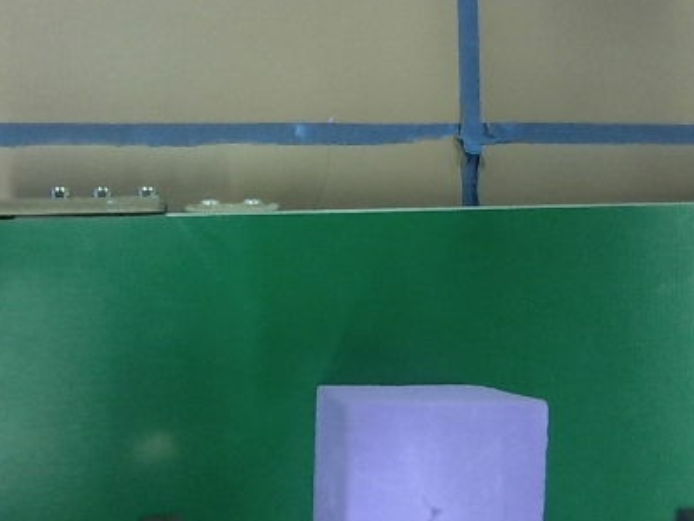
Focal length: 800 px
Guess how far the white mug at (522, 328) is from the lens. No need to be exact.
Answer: not in this picture
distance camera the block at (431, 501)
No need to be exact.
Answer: 0.22m
